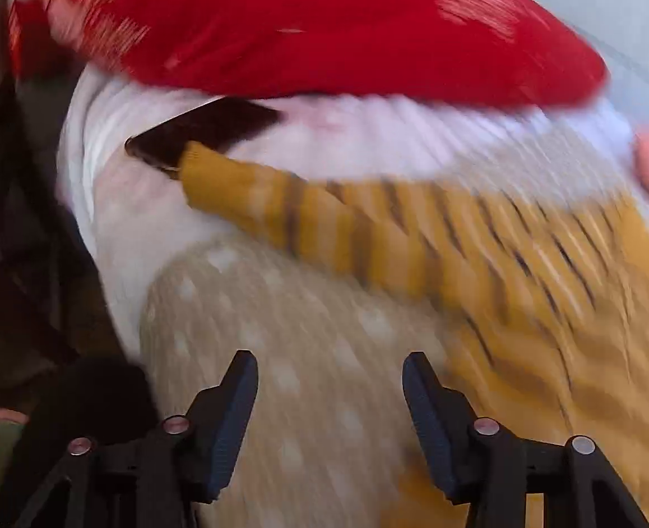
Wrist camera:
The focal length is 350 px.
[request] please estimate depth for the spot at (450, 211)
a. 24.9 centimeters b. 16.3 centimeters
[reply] a
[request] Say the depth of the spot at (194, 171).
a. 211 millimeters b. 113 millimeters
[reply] a
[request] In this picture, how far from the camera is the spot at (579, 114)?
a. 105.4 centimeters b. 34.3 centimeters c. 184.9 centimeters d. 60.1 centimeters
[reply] d
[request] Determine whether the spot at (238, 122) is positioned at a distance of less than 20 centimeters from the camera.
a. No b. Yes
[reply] a
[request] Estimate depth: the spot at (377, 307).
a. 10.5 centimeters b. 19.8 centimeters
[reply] b
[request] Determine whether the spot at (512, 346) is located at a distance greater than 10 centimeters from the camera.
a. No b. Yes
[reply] b
